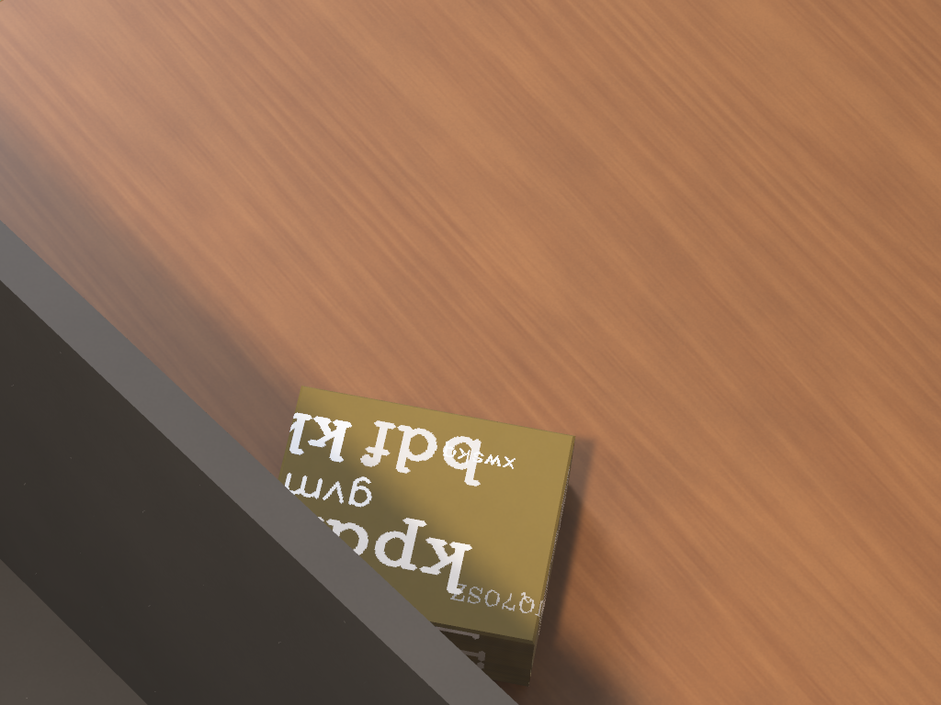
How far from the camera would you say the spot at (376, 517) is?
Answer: Looks like 977 millimetres.
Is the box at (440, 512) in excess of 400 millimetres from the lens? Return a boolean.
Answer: True
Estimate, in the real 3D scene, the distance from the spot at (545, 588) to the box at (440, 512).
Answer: Around 38 millimetres, point to point.
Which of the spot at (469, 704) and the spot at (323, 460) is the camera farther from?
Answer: The spot at (323, 460).
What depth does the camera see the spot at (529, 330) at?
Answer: It's 1047 millimetres away.
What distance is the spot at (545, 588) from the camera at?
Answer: Approximately 968 millimetres.
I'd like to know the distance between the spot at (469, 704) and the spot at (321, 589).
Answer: Close to 47 millimetres.
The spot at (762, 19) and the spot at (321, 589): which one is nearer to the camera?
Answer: Looks like the spot at (321, 589).
